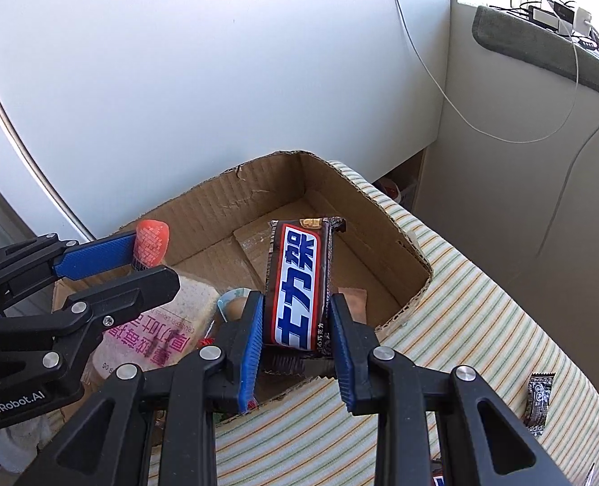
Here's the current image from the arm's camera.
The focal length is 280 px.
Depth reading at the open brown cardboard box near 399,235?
Around 16.8 centimeters
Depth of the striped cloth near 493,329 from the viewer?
Around 17.2 centimeters
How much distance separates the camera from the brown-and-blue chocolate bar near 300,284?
Around 11.5 centimeters
